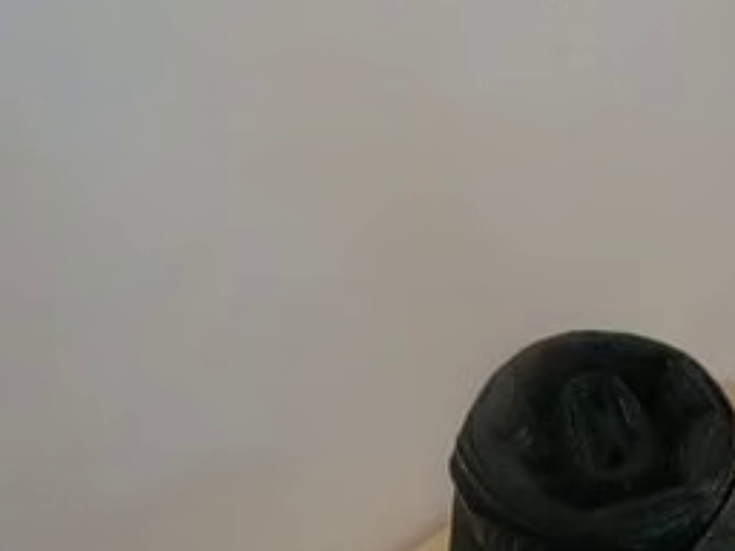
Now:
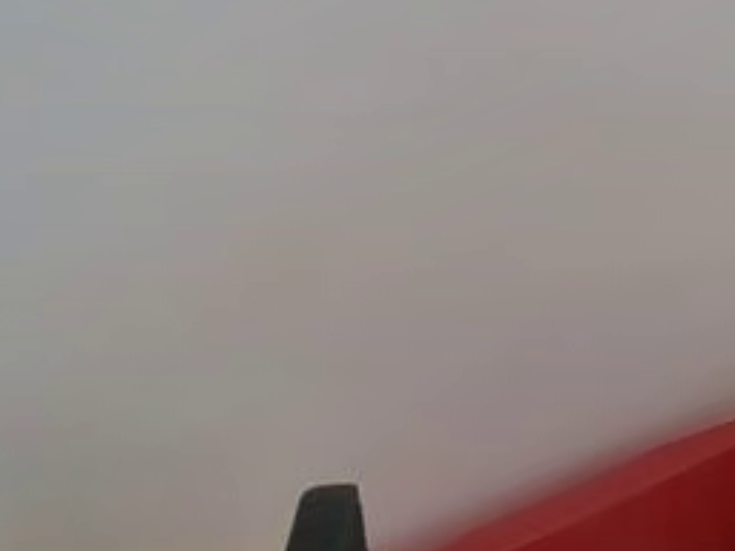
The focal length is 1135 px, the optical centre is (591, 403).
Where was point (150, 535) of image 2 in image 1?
out of view
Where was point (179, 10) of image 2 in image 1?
out of view
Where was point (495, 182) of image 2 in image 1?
out of view
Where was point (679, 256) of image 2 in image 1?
out of view
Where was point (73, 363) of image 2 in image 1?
out of view
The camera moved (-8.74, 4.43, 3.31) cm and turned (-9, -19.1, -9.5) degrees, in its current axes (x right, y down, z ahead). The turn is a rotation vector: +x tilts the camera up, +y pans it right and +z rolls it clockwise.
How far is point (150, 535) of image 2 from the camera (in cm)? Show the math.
Same point in image 1: out of view, so can't triangulate
Depth ≈ 32.7 cm
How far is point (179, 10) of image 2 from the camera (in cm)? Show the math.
Same point in image 1: out of view, so can't triangulate
Depth ≈ 26.0 cm
